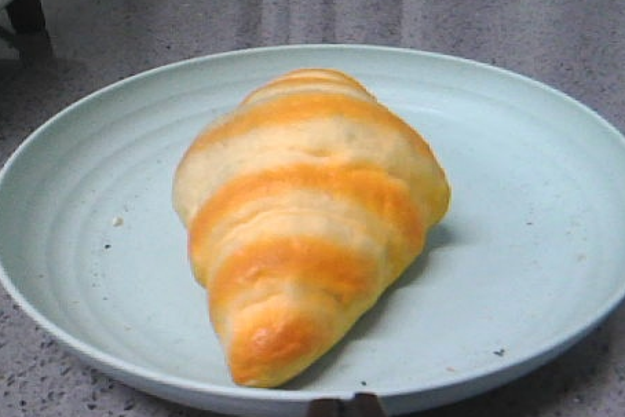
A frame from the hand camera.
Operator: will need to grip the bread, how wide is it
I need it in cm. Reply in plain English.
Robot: The width of the bread is 7.7 cm.
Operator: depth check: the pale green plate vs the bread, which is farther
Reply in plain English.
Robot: Of the two, the pale green plate and the bread, the farther is the pale green plate.
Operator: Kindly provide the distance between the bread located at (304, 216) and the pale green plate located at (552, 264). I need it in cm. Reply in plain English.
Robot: distance from the bread to the pale green plate is roughly 8.6 cm
